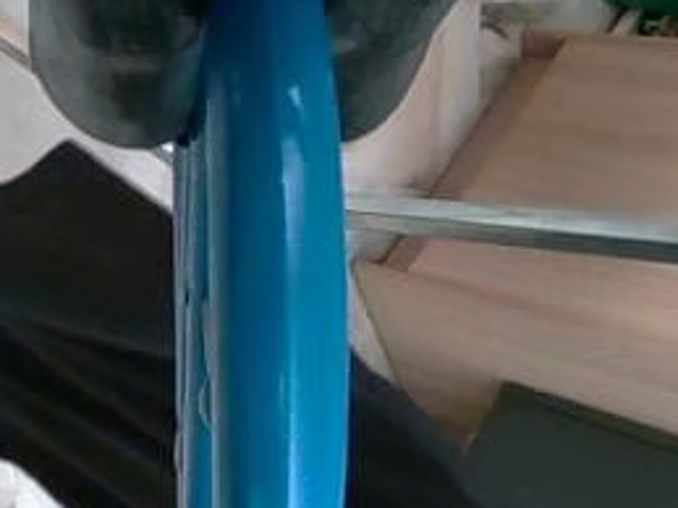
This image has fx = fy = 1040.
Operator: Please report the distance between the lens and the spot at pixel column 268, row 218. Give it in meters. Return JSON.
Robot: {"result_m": 0.069}
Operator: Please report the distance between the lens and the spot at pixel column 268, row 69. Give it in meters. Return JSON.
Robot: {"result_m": 0.068}
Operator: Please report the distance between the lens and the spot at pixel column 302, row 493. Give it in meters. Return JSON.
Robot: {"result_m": 0.070}
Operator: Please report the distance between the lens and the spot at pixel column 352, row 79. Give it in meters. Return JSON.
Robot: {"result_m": 0.081}
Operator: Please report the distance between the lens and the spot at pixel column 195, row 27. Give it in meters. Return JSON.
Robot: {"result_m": 0.072}
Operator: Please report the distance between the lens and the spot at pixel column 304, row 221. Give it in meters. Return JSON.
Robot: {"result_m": 0.069}
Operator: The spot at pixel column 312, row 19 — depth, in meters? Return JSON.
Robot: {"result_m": 0.069}
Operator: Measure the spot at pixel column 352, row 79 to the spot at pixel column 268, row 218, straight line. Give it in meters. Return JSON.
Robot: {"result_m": 0.018}
